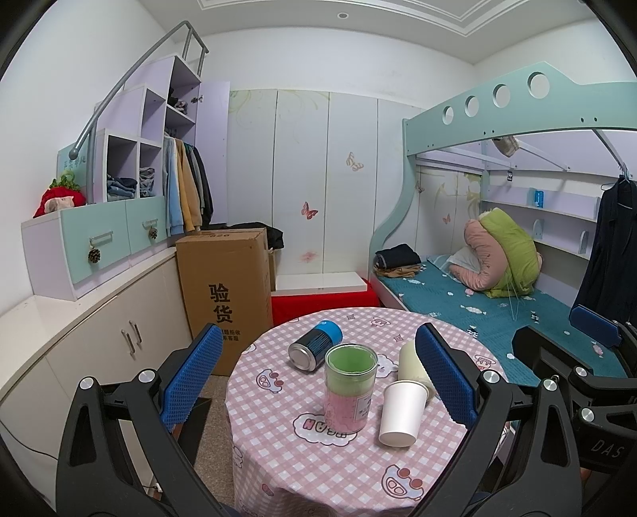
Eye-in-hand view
Question: Depth estimate for the white paper cup at (400, 414), please.
Answer: Somewhere near 264 mm.

Question: Depth estimate for the pale yellow cup at (410, 360), please.
Answer: Somewhere near 362 mm.

Question: Depth estimate for the bunk bed at (497, 302), please.
Answer: Somewhere near 1221 mm.

Question: Depth estimate for the blue-capped can at (315, 345), please.
Answer: Somewhere near 429 mm.

Question: Depth estimate for the cardboard box at (226, 294), please.
Answer: Somewhere near 1127 mm.

Question: Depth estimate for the spot at (336, 405), please.
Answer: Somewhere near 274 mm.

Question: Next: depth of the spot at (313, 294) minus depth of the spot at (206, 415).
Answer: by 642 mm

